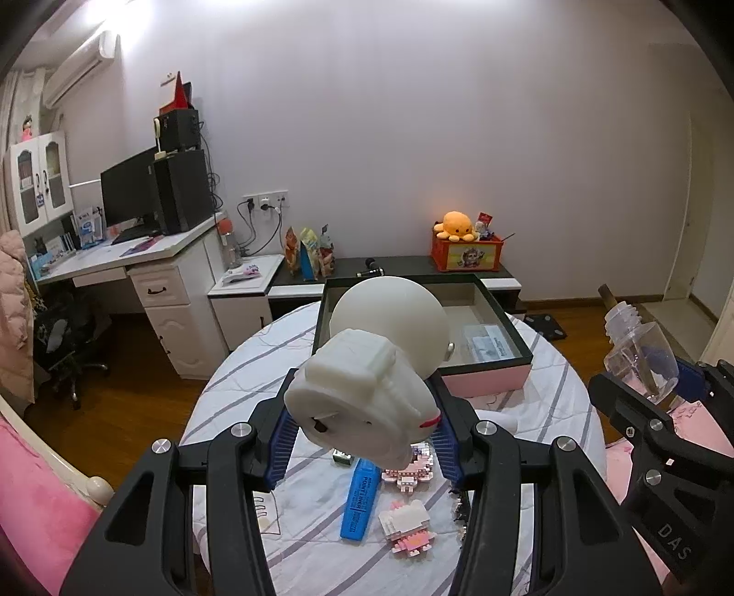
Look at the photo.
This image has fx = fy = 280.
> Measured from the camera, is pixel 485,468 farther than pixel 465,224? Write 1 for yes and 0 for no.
0
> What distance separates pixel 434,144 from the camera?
47.3 inches, roughly.
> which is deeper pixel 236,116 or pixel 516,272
Pixel 516,272, I'd say.
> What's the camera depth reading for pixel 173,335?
Around 44.0 inches.
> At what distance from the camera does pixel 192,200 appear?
Somewhere near 42.8 inches.
